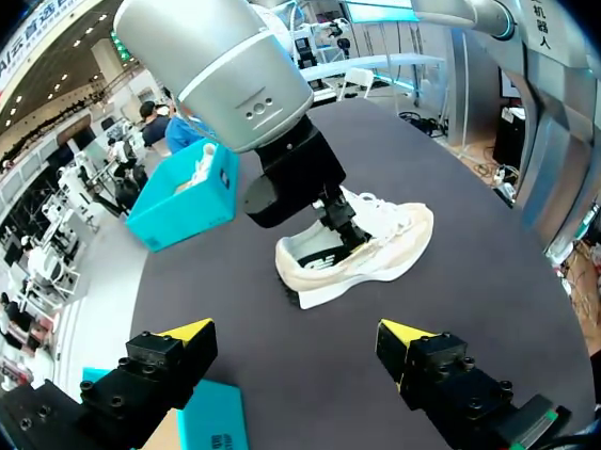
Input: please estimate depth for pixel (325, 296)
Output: Close to 13.7in.
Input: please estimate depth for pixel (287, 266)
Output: Close to 12.1in.
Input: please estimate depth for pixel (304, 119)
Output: Close to 7.5in.
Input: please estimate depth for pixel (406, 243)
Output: Close to 12.7in.
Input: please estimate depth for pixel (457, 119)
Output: Close to 60.7in.
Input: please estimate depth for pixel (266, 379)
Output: Close to 11.4in.
